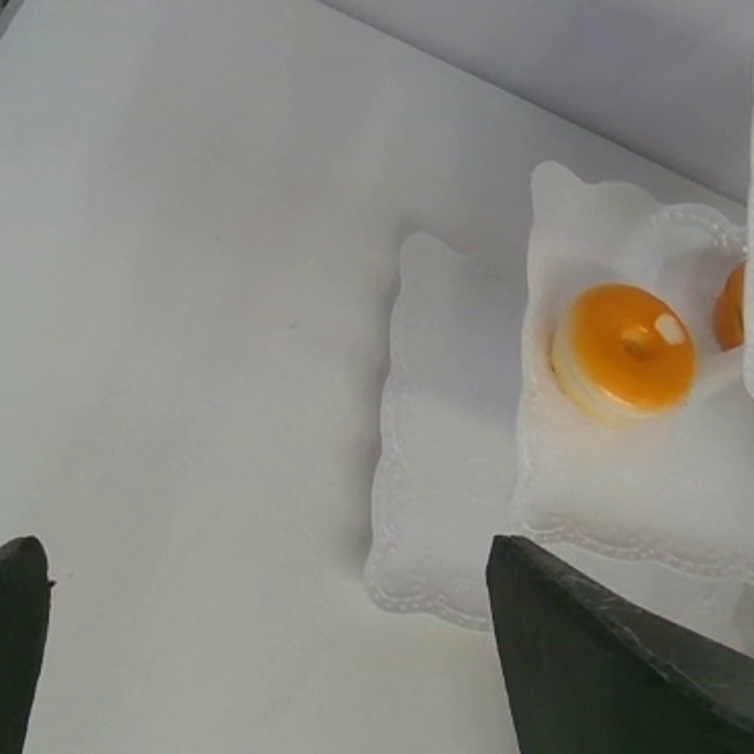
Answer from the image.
Query: If the photo were rotated a quarter turn counterclockwise, would the orange pastry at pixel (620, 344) end up nearer the bottom or top?
Result: top
Query: To tow the orange pastry further from the centre of the photo, which side of it should the rope be tied to, left or right?
Result: right
